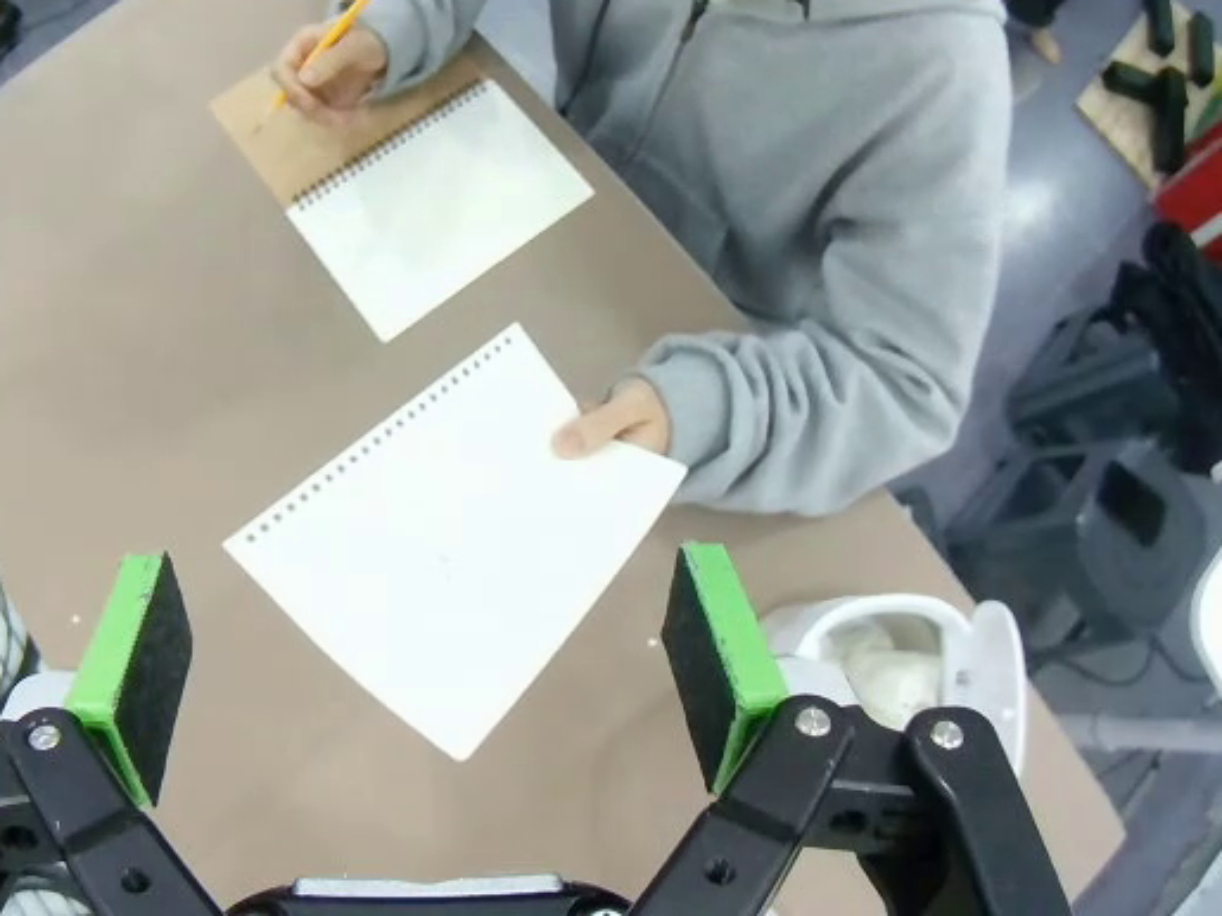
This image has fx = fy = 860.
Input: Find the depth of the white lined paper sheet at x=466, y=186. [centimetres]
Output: about 68.6 cm
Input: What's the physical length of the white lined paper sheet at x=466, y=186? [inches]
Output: about 8.2 in
